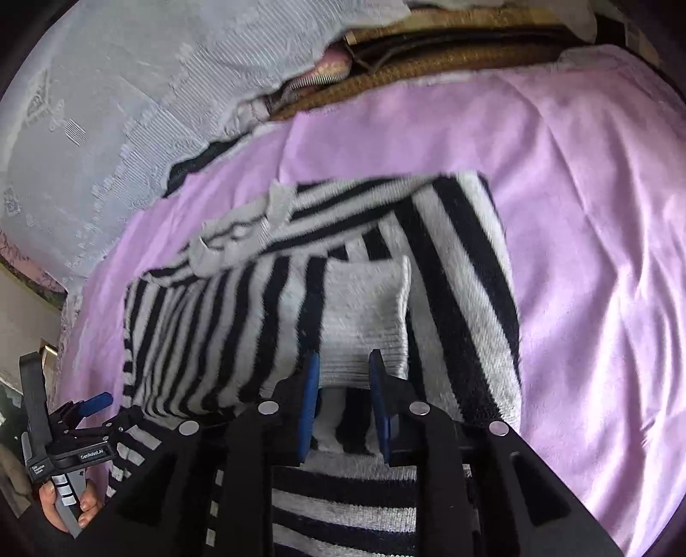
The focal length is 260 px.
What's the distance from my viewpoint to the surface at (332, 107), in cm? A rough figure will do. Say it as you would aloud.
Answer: twenty-eight centimetres
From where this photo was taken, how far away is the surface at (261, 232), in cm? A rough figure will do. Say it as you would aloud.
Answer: twenty-two centimetres
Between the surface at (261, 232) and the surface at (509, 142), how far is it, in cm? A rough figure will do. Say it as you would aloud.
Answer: twenty-two centimetres
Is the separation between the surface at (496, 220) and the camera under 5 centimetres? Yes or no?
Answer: no
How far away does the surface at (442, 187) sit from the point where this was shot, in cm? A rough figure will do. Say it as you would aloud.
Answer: thirteen centimetres
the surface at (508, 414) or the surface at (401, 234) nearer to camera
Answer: the surface at (508, 414)
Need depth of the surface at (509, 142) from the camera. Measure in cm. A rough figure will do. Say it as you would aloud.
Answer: fifteen centimetres
